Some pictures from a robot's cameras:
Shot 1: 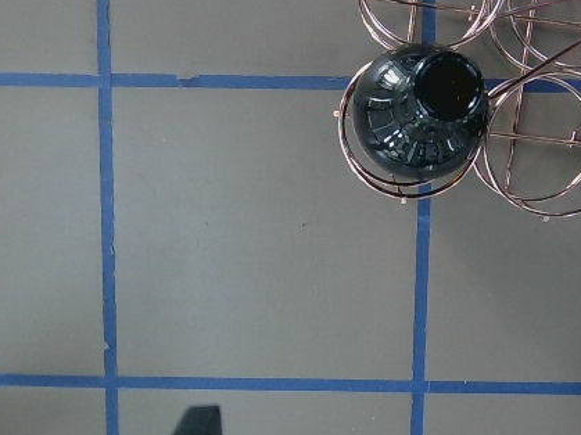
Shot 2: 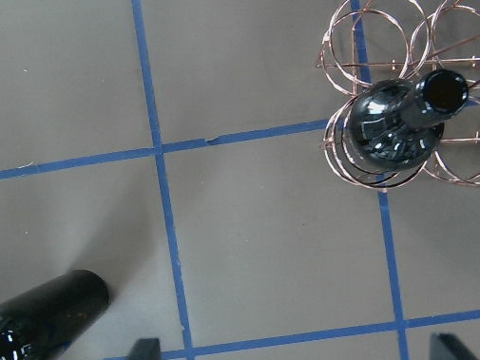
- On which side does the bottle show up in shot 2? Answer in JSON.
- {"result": "left"}
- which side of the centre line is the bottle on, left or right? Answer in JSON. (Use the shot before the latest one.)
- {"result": "right"}
